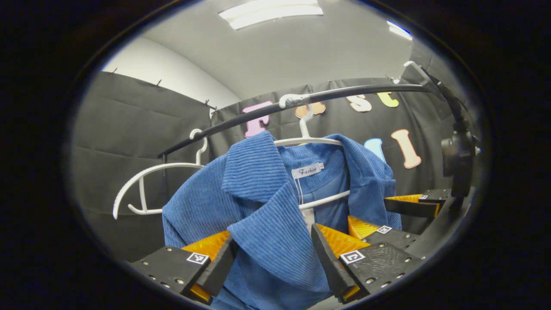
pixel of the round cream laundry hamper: not in the image
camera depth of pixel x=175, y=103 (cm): 88
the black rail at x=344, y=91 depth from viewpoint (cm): 20
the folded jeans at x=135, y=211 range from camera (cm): no folded jeans visible
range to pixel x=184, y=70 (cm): 138
